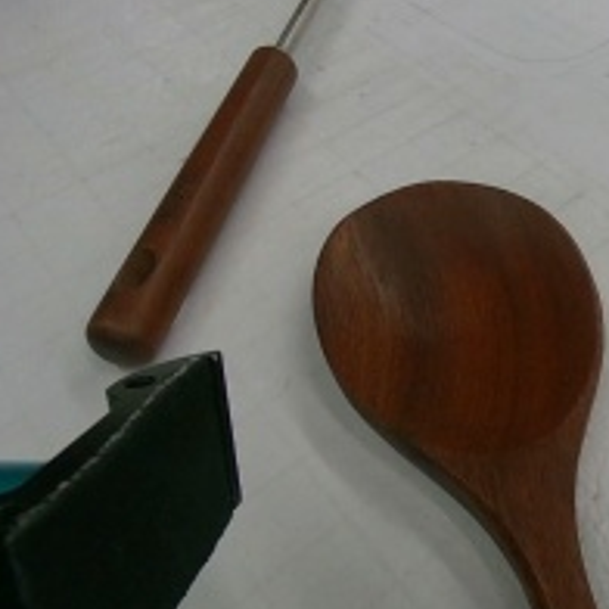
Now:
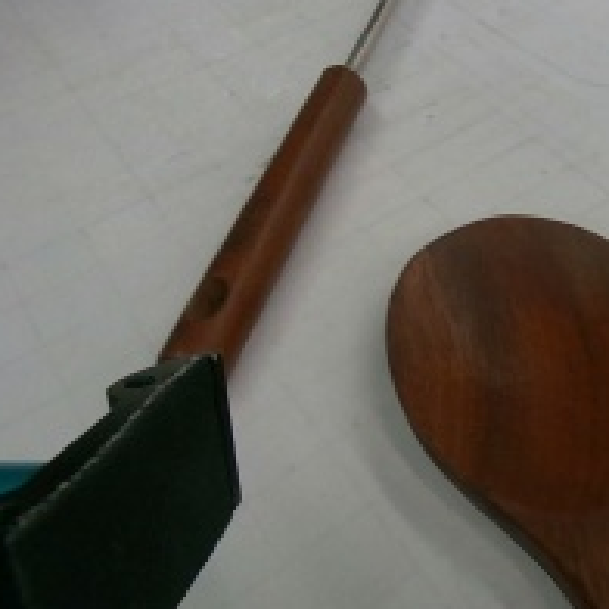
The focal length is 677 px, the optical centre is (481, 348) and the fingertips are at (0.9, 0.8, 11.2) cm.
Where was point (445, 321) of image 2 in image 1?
[372, 283]
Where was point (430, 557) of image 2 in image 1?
[358, 506]
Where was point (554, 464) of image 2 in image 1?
[476, 411]
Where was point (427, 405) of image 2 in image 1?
[353, 361]
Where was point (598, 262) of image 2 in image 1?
[523, 224]
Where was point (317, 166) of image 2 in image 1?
[248, 142]
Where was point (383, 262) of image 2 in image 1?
[312, 232]
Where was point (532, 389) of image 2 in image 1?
[457, 343]
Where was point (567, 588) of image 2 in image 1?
[487, 525]
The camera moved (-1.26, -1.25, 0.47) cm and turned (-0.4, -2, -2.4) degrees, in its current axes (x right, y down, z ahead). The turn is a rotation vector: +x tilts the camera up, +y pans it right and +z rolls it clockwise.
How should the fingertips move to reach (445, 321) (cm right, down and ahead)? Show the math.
Match in image 1: (372, 283)
Lens distortion: small
With the camera's turn undone = (372, 283) rotated by (0.4, 2, 2.4) degrees = (399, 275)
Shift in x = 399 - 445 = -46 px
Pixels from centre = 399 - 481 = -82 px
Depth = (focal length * move right - pixels from centre * move ahead) / shift = (677 * (-1.26) - (-82) * 0.47) / (-46) = (-853.02 - (-38.54)) / (-46) = -814.48 / (-46) = 17.7 cm
Right of the camera = (x - centre x) * depth / focal length = (445 - 481) * 17.7 / 677 = -0.9 cm
Down from the camera = (y - centre y) * depth / focal length = (321 - 348) * 17.7 / 677 = -0.7 cm
From the fingertips = (right, down, depth) - fingertips = (-0.9, -0.7, 17.7) - (0.9, 0.8, 11.2) = (-1.8, -1.5, 6.5) cm
Is that point where the fingertips would close? no
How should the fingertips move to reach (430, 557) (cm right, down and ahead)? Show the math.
Match in image 1: (358, 506)
Lens distortion: small
With the camera's turn undone = (358, 506) rotated by (0.4, 2, 2.4) degrees = (376, 495)
Shift in y = 495 - 557 = -62 px
Pixels from centre = 495 - 348 = 147 px
Depth = (focal length * move down - pixels from centre * move ahead) / shift = (677 * (-1.25) - 147 * 0.47) / (-62) = (-846.25 - 69.09) / (-62) = -915.34 / (-62) = 14.8 cm
Right of the camera = (x - centre x) * depth / focal length = (430 - 481) * 14.8 / 677 = -1.1 cm
Down from the camera = (y - centre y) * depth / focal length = (557 - 348) * 14.8 / 677 = 4.6 cm
From the fingertips = (right, down, depth) - fingertips = (-1.1, 4.6, 14.8) - (0.9, 0.8, 11.2) = (-2.0, 3.8, 3.6) cm
Is that point where the fingertips would close? no
